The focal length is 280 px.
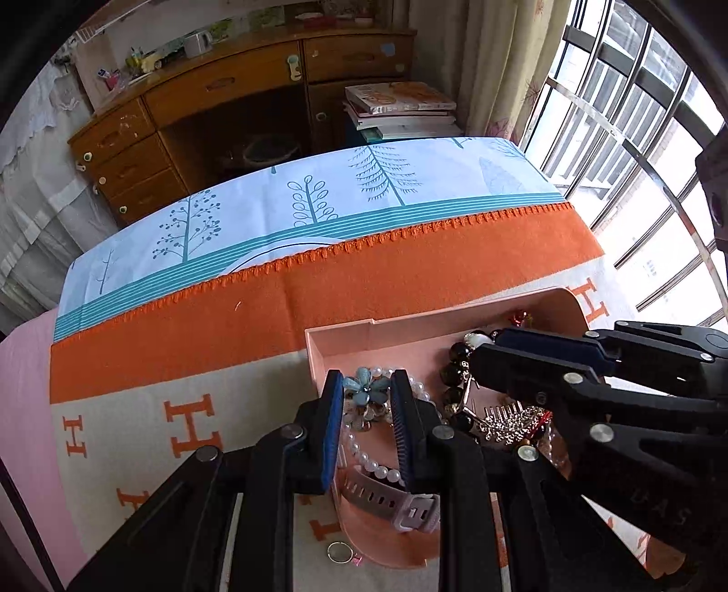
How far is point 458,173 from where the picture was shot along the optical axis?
0.264m

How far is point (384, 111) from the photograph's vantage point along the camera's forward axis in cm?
52.3

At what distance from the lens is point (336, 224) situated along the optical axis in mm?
231

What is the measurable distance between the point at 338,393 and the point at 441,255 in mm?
153

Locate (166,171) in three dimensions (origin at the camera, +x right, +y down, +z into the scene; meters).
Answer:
(-0.679, -0.477, 0.708)

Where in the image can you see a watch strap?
(387, 501)

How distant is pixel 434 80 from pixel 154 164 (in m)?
0.948

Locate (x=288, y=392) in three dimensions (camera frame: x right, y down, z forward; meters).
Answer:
(-0.048, 0.054, 0.172)

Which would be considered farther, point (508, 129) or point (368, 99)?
point (368, 99)

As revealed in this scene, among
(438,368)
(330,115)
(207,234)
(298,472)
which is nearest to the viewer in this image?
(298,472)

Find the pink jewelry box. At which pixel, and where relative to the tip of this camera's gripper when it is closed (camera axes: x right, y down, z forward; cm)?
(355, 330), offset (-0.3, -2.3, 1.6)

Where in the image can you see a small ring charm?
[339, 553]

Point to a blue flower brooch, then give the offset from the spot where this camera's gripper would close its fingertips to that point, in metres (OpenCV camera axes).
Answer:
[365,388], offset (0.002, 0.011, 0.027)

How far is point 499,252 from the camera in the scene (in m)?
0.218

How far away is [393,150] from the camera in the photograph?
0.921ft

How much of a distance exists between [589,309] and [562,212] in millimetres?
121

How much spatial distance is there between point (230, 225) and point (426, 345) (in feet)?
0.662

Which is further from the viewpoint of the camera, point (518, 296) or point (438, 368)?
point (438, 368)

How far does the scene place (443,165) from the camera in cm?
27.0

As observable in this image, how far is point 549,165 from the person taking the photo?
0.587 meters

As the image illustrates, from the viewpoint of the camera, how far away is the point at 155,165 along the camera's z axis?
2.184ft
